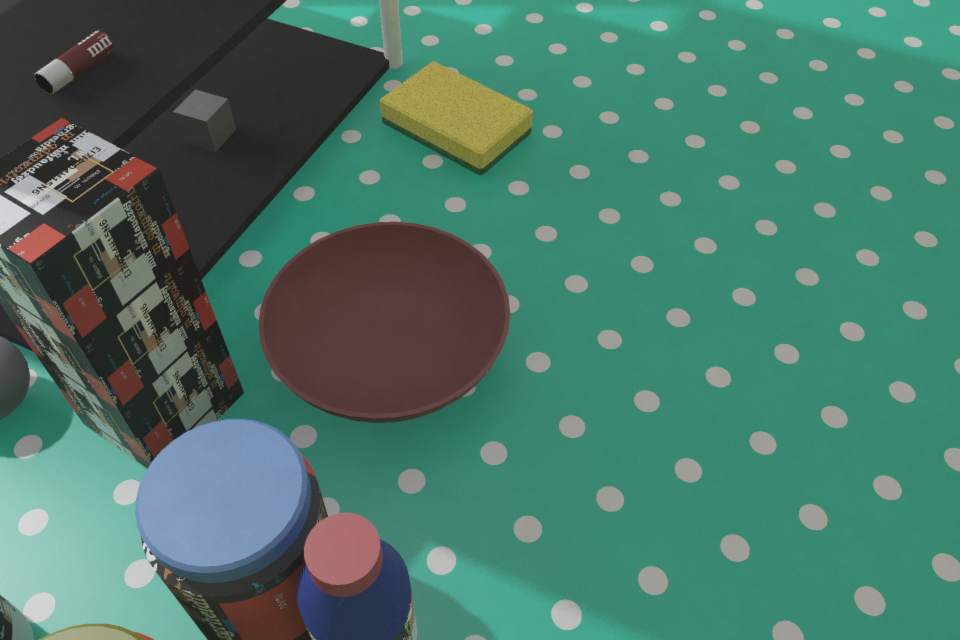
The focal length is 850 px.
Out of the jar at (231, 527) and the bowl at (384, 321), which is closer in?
The jar.
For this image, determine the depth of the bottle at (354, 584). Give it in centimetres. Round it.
Approximately 33 centimetres.
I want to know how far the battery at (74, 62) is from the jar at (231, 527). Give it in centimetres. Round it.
Approximately 31 centimetres.
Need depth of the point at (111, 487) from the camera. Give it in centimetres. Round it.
Approximately 50 centimetres.
